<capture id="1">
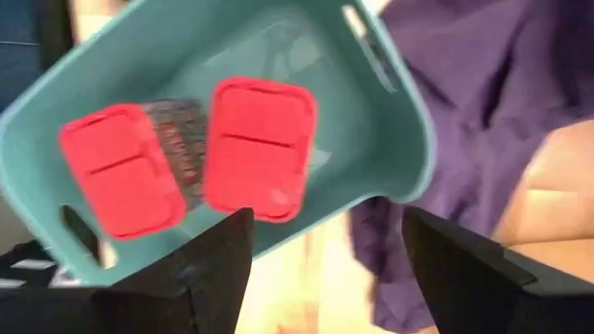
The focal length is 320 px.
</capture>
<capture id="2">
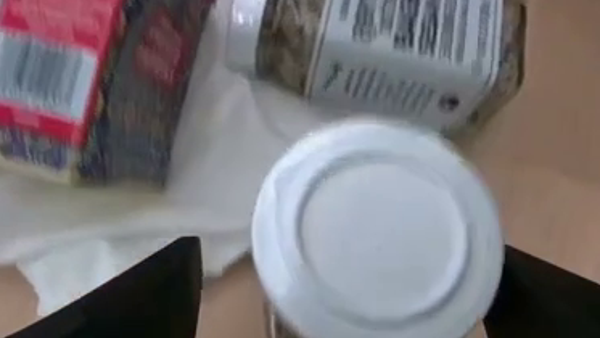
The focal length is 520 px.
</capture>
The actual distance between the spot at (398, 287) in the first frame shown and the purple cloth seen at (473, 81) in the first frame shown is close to 14.9 centimetres.
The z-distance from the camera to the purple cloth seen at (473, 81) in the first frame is 15.5 centimetres.
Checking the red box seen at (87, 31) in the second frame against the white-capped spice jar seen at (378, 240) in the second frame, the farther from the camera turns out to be the red box.
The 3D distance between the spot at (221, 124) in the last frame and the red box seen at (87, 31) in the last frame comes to 6.6 centimetres.
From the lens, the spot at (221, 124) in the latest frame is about 19.2 centimetres away.
